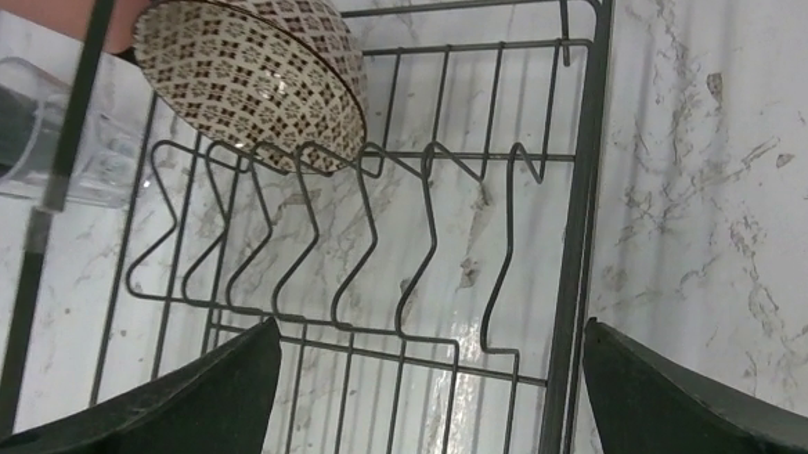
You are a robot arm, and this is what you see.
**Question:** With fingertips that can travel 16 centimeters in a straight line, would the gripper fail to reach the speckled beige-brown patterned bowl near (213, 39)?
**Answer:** Yes

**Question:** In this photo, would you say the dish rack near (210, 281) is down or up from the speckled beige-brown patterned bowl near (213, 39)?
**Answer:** down

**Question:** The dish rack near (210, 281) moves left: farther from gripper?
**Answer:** Yes

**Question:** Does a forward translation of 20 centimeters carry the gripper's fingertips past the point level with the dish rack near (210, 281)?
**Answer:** Yes

